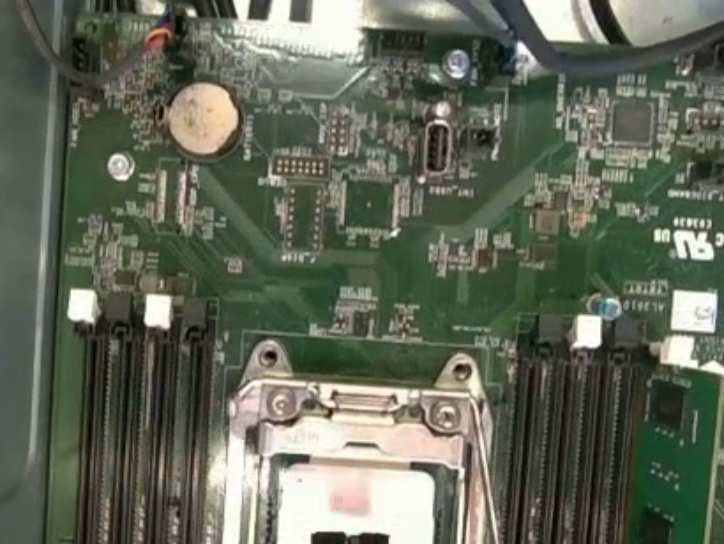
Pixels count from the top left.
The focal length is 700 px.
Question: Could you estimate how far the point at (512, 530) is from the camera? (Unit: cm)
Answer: 20.4

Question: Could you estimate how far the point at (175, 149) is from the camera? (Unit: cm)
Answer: 20.0

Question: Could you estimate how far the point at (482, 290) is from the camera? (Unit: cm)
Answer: 20.5

